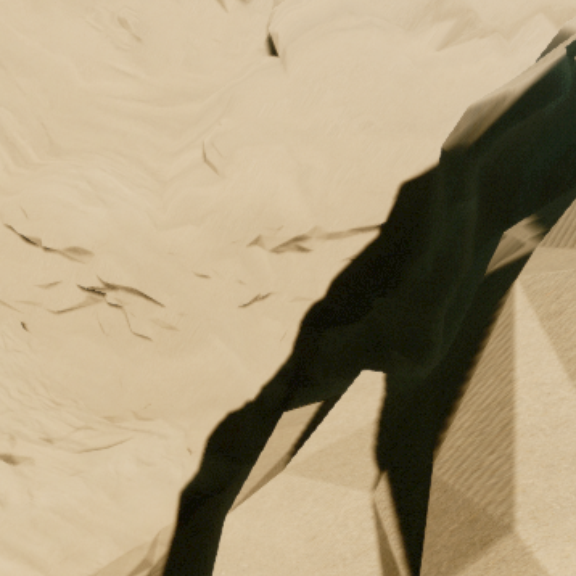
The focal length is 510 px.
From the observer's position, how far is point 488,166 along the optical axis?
4.93 m

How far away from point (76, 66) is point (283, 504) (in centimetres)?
1400

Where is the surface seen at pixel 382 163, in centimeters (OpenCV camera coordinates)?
(198, -263, 1145)

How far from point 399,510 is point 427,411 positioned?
57 centimetres

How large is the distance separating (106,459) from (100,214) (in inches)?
218

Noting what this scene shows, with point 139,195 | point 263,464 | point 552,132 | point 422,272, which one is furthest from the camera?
point 139,195

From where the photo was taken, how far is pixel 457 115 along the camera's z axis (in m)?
11.2

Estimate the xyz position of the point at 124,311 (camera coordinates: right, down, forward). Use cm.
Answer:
(-415, 62, 1277)

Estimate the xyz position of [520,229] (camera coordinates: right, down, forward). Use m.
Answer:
(1.42, -0.35, 3.30)

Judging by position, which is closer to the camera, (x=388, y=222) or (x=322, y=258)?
(x=388, y=222)

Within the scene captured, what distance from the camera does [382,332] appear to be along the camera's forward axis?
8.90m

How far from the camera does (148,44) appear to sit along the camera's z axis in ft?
45.9

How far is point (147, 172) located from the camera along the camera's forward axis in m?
13.3

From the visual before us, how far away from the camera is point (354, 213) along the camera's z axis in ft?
38.0

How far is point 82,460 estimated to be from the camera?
10615mm

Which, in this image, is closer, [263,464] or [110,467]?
[263,464]

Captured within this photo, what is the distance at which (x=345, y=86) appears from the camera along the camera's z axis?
11.3 meters

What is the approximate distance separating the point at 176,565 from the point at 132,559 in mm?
1627

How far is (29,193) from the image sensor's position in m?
12.0

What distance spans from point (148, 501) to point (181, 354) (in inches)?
140

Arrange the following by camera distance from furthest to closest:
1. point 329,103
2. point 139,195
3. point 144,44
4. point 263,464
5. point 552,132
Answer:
point 144,44 > point 139,195 > point 329,103 > point 552,132 > point 263,464

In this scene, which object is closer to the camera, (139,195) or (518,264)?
(518,264)

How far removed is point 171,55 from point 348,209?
6769 millimetres
